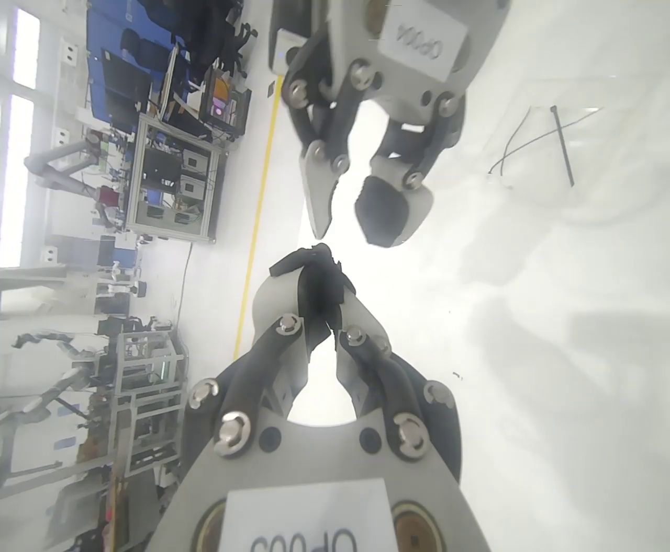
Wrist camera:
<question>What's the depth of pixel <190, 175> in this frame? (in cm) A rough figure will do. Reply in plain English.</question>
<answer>The camera sees pixel <190, 175> at a depth of 287 cm.</answer>
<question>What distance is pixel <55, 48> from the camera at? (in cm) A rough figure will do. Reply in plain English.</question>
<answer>Pixel <55, 48> lies at roughly 305 cm from the camera.</answer>
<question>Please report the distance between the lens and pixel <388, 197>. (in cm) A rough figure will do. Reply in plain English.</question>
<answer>Along the camera's viewing axis, pixel <388, 197> is 13 cm out.</answer>
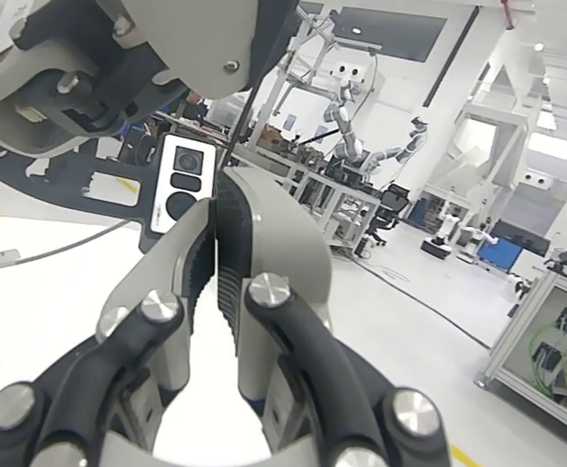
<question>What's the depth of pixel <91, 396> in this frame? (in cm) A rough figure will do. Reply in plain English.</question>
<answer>The camera sees pixel <91, 396> at a depth of 7 cm.</answer>
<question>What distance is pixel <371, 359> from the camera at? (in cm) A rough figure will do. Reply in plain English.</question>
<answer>Pixel <371, 359> lies at roughly 265 cm from the camera.</answer>
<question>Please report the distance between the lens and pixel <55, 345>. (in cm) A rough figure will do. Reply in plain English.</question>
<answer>Along the camera's viewing axis, pixel <55, 345> is 44 cm out.</answer>
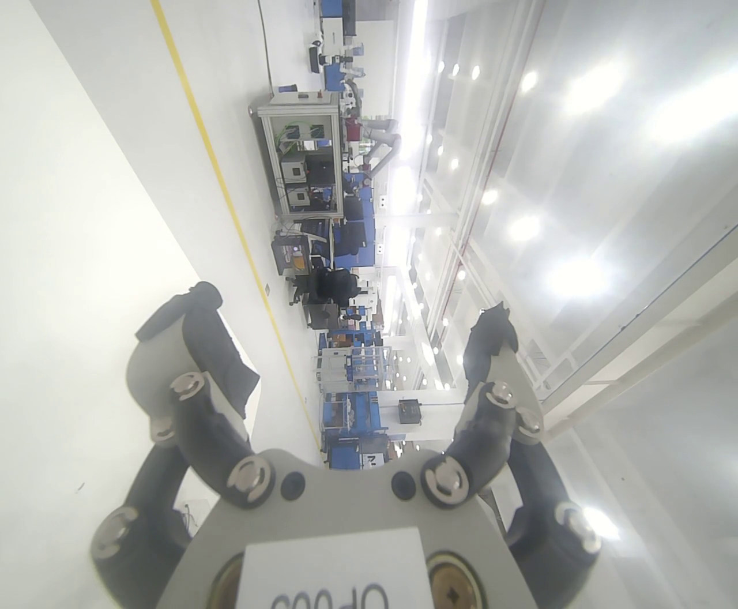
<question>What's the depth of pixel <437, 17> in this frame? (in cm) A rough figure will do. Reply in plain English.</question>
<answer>The camera sees pixel <437, 17> at a depth of 492 cm.</answer>
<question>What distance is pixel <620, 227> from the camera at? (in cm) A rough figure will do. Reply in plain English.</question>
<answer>Pixel <620, 227> lies at roughly 276 cm from the camera.</answer>
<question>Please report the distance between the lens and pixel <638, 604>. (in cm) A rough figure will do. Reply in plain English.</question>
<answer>Along the camera's viewing axis, pixel <638, 604> is 303 cm out.</answer>
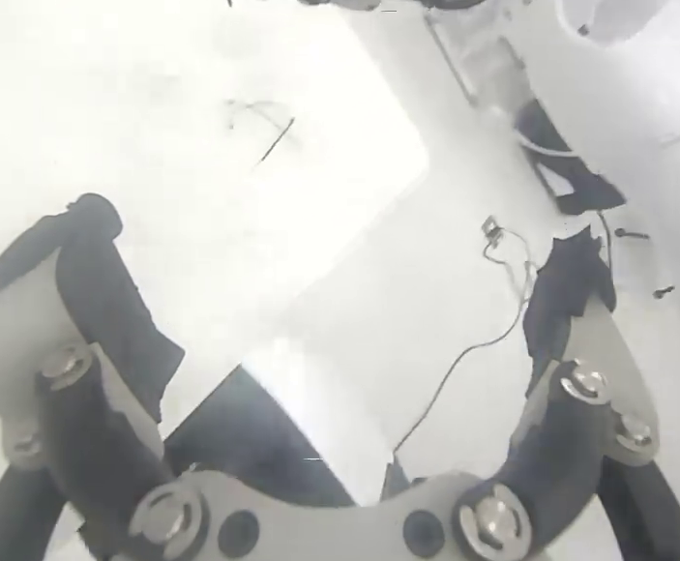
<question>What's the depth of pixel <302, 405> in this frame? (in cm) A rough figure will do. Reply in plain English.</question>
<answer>The camera sees pixel <302, 405> at a depth of 83 cm.</answer>
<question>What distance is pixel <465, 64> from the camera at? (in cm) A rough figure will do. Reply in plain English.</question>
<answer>Pixel <465, 64> lies at roughly 204 cm from the camera.</answer>
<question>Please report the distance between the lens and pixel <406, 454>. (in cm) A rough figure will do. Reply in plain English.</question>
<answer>Along the camera's viewing axis, pixel <406, 454> is 143 cm out.</answer>
